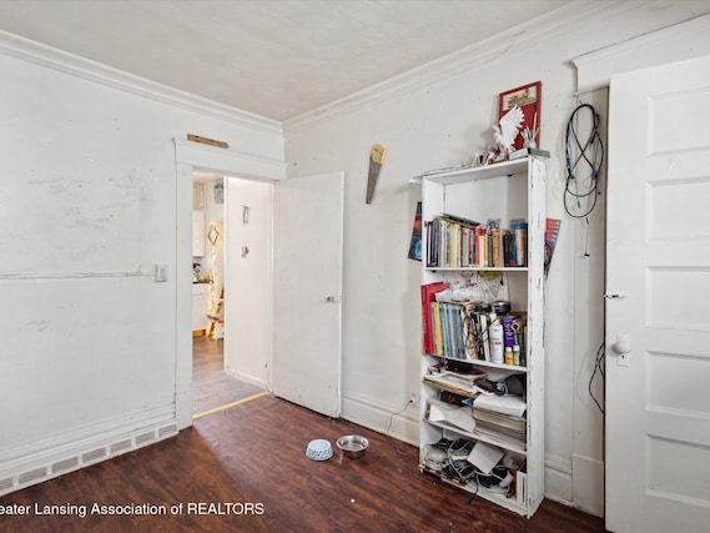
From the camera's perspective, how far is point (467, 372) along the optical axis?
227 cm

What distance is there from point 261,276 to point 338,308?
3.62 ft

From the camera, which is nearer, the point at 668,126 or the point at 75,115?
the point at 668,126

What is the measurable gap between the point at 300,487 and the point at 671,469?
1.79m

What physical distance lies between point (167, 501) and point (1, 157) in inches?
84.5

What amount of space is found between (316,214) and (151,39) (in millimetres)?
1609

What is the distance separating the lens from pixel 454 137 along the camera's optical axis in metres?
2.49

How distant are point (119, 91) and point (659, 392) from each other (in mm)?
3549

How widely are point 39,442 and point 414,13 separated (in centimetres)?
325

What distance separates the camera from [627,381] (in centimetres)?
181

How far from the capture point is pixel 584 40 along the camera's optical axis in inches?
78.8

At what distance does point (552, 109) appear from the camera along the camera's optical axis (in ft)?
6.93

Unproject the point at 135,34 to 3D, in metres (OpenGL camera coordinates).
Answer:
(-1.23, 1.30, -2.10)

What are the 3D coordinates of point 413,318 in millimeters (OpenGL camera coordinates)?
(407, -367, -2693)

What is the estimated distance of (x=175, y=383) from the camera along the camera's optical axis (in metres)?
2.87

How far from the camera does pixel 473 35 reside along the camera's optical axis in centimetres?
220

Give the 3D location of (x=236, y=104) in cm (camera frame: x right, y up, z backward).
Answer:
(-97, 132, -308)

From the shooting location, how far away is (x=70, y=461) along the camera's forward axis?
7.64 ft

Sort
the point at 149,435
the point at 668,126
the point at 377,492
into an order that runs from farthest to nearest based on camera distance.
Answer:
the point at 149,435, the point at 377,492, the point at 668,126

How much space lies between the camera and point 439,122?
2.56m

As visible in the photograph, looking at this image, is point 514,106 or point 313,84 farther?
point 313,84

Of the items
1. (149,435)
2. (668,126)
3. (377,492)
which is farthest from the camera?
(149,435)
